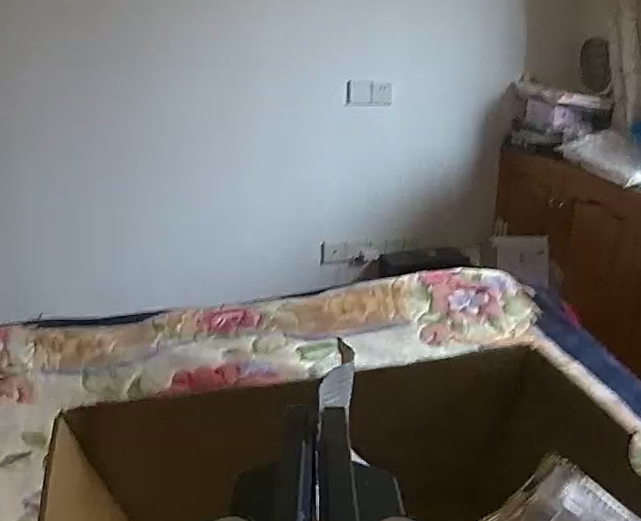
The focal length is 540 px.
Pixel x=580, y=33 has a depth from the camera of 6.6 ft.
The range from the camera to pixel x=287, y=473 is 0.3 ft.
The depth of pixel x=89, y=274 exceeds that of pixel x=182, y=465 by 4.9 ft.
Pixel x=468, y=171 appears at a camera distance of 6.8 ft.
